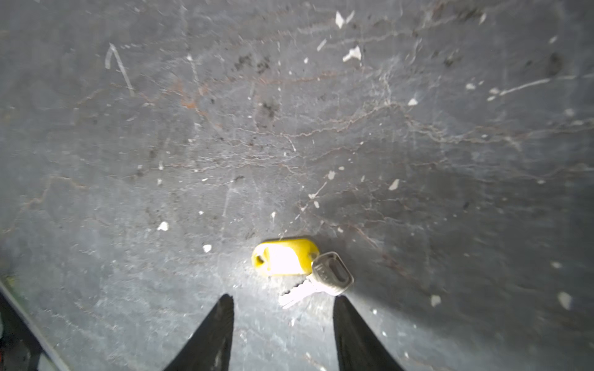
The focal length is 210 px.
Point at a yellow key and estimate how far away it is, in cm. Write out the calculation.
Location: (279, 258)
Edge pixels: (285, 240), (286, 274)
Size in the image = sqrt((286 - 285)^2 + (274 - 240)^2) = 34 px
True size ≈ 2.2 cm
Depth = focal length * true size / size in the image = 210 * 2.2 / 34 = 13.6 cm
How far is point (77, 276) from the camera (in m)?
0.239
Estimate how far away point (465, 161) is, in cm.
11.0
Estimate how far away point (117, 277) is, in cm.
21.2
